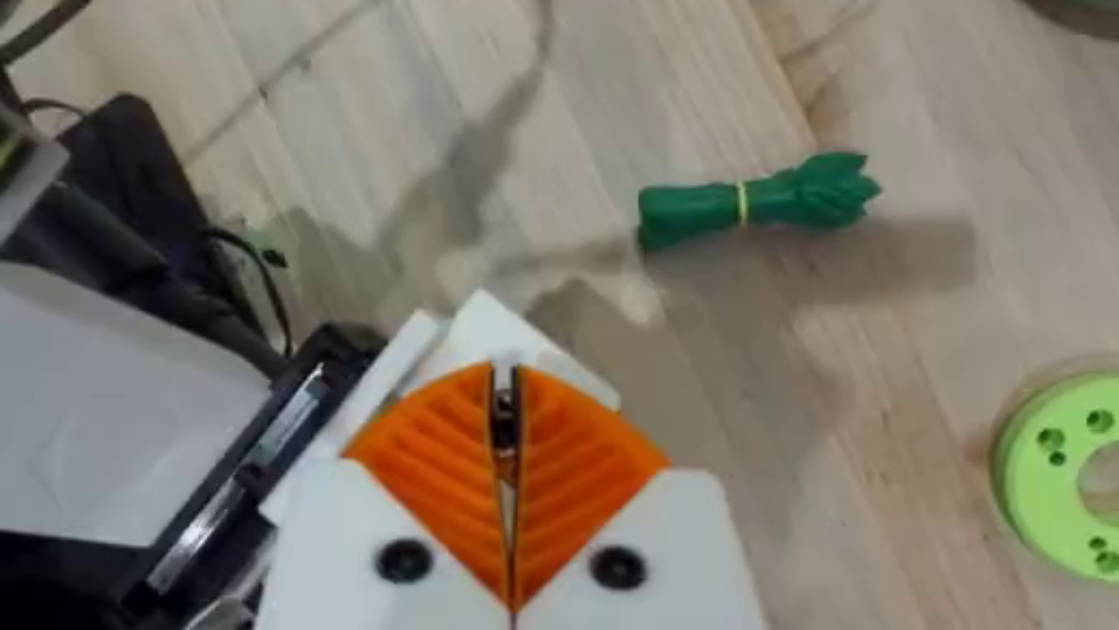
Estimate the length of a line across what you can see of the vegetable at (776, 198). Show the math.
Physical size ≈ 9.8 cm
Edge pixels: (638, 222), (876, 182)
Size in the image = √((876 − 638)² + (222 − 182)²) = 241 px
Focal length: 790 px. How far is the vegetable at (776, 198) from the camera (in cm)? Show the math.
Distance from the camera = focal length × physical size ÷ size in the image = 790 × 9.8 ÷ 241 = 32.1 cm
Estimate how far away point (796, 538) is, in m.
0.377
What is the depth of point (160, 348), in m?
0.184
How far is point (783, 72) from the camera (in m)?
0.351
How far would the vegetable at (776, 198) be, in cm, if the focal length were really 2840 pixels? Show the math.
Distance from the camera = focal length × physical size ÷ size in the image = 2840 × 9.8 ÷ 241 = 115.5 cm
